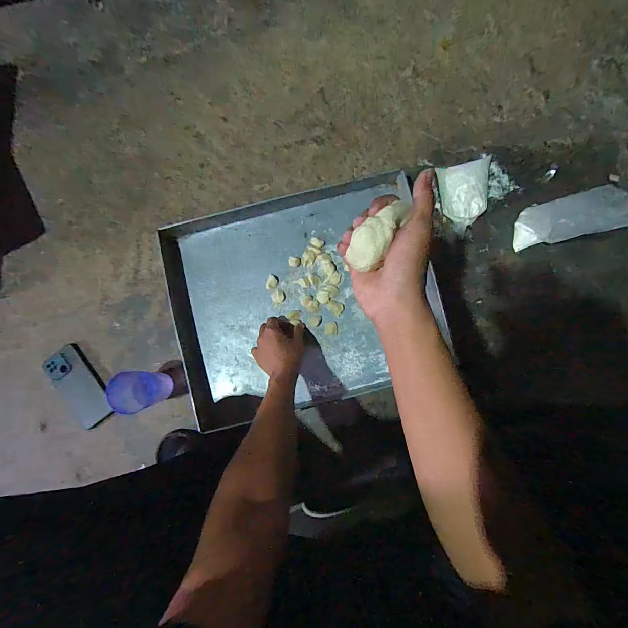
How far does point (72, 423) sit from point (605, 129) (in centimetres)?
131.5

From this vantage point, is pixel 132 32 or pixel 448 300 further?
pixel 132 32

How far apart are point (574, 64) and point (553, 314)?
0.58 metres

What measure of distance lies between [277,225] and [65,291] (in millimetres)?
482

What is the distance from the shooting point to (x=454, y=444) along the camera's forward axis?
272 mm

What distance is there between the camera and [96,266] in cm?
73.8

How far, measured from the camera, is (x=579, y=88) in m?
0.74

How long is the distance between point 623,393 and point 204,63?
3.799 ft

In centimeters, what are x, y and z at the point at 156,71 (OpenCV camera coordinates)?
(-36.0, -55.5, 79.2)

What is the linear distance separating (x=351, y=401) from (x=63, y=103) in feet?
3.08

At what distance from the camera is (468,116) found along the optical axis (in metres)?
0.75

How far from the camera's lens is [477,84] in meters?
0.77

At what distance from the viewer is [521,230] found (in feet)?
2.22

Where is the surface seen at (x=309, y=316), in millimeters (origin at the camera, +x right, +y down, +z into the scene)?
(-8, 8, 685)

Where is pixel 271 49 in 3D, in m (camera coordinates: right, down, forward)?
(-0.098, -0.613, 0.792)

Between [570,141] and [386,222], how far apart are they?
740 mm

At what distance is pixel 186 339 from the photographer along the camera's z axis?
0.67 meters

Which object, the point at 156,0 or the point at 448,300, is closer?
the point at 448,300

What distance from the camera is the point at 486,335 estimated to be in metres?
0.67

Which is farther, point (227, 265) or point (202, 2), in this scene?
point (202, 2)

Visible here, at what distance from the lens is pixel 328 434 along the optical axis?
2.154ft
